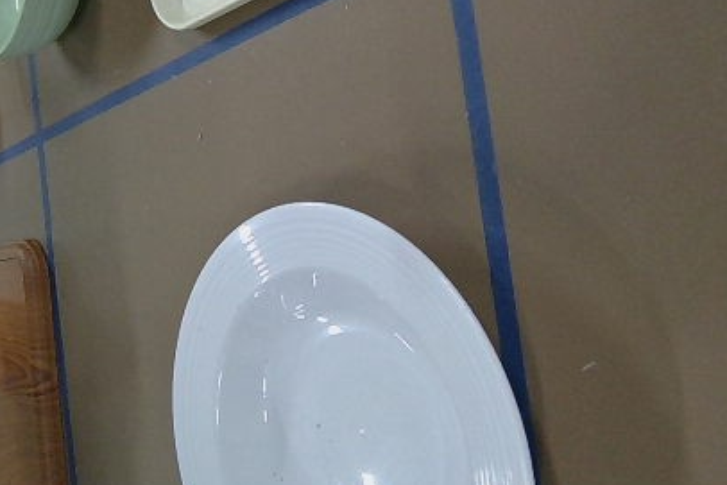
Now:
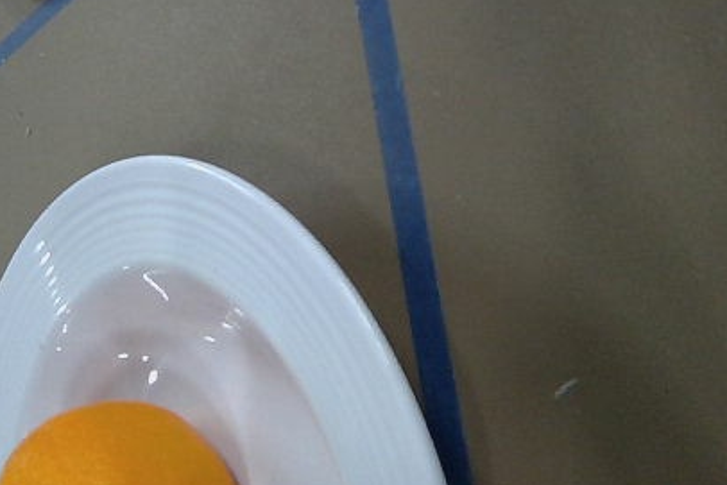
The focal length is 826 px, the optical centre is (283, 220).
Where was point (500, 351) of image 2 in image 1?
[549, 341]
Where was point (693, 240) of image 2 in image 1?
[661, 296]
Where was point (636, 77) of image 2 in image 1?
[638, 199]
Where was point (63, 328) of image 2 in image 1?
[256, 298]
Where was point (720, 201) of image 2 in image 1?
[677, 277]
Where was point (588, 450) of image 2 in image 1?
[597, 401]
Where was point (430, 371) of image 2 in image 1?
[506, 347]
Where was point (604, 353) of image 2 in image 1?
[609, 350]
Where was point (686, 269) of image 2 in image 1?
[656, 311]
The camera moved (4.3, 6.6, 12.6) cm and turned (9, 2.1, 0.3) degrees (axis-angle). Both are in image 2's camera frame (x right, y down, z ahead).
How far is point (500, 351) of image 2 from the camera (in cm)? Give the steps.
Match in image 1: (549, 341)
Lens distortion: small
Without the rotation = (549, 341) rotated by (-9, -2.1, -0.3) degrees = (526, 474)
Shift in y = 474 − 351 = 123 px
Pixels from centre = 474 − 220 = 254 px
Depth = (focal length × move down − pixels from centre × move ahead) ÷ shift = (826 × 6.6 − 254 × 12.6) ÷ 123 = (5451.6 − 3200.4) ÷ 123 = 2251.2 ÷ 123 = 18.3 cm
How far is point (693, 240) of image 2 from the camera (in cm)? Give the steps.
Match in image 1: (661, 296)
Lens distortion: small
Without the rotation = (661, 296) rotated by (-9, -2.1, -0.3) degrees = (635, 426)
Shift in y = 426 − 240 = 186 px
Pixels from centre = 426 − 220 = 206 px
Depth = (focal length × move down − pixels from centre × move ahead) ÷ shift = (826 × 6.6 − 206 × 12.6) ÷ 186 = (5451.6 − 2595.6) ÷ 186 = 2856 ÷ 186 = 15.4 cm
